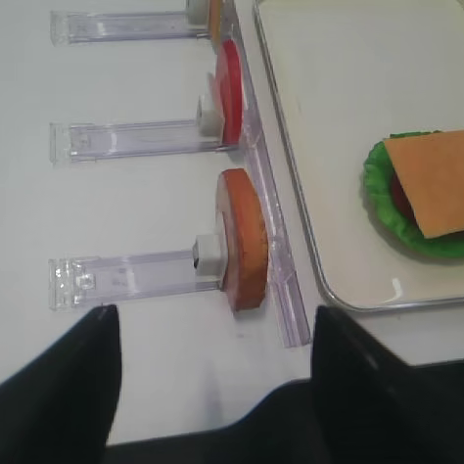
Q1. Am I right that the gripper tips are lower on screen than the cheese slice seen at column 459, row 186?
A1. Yes

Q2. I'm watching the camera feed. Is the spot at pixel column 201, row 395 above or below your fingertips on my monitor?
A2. Below

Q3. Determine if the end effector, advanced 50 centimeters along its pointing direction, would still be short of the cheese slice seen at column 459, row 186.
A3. No

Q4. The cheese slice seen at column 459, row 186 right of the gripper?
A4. Yes

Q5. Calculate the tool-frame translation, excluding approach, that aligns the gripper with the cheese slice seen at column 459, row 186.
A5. 19.2 centimeters to the right, then 4.7 centimeters down

